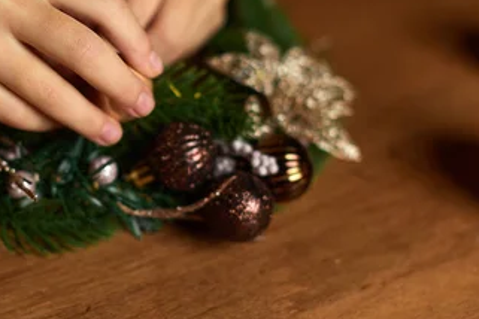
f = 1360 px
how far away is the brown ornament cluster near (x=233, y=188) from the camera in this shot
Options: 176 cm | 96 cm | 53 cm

53 cm

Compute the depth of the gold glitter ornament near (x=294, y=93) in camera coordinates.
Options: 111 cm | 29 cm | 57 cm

57 cm

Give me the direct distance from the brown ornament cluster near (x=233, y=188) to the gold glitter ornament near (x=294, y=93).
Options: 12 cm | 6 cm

6 cm

